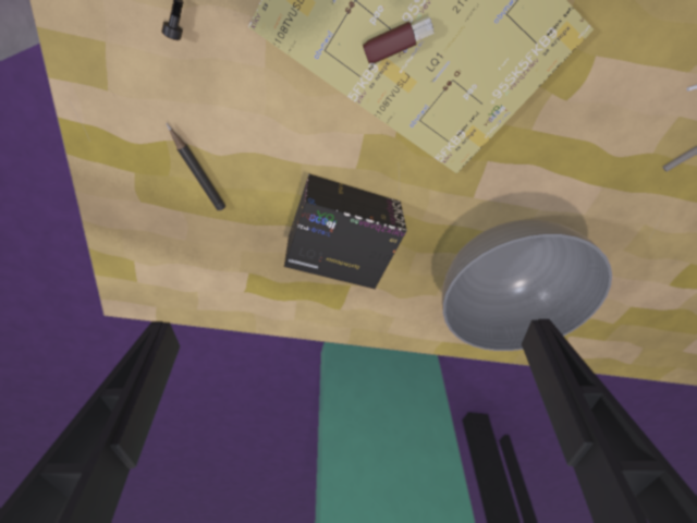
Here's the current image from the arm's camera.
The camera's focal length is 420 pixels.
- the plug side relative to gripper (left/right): Right.
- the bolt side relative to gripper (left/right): Left.
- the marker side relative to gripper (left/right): Left.
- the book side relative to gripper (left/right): Right.
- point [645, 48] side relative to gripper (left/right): Right.
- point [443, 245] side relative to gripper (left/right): Right.
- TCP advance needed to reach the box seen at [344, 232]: 0.25 metres.
